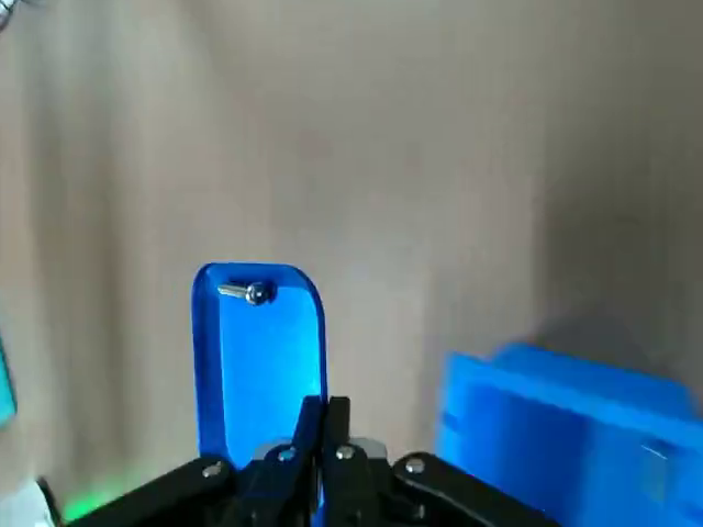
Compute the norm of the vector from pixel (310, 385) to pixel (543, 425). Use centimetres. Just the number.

18

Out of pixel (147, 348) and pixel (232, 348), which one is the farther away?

pixel (147, 348)

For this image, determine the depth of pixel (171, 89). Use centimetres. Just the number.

47

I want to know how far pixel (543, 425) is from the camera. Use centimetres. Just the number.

27

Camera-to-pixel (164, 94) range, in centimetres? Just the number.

48

